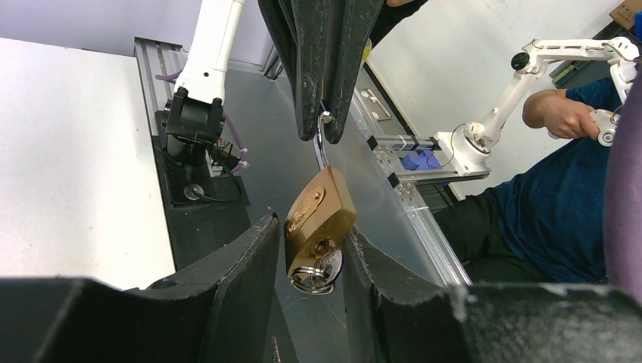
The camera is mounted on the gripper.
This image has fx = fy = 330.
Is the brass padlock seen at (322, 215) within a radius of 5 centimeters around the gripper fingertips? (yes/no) yes
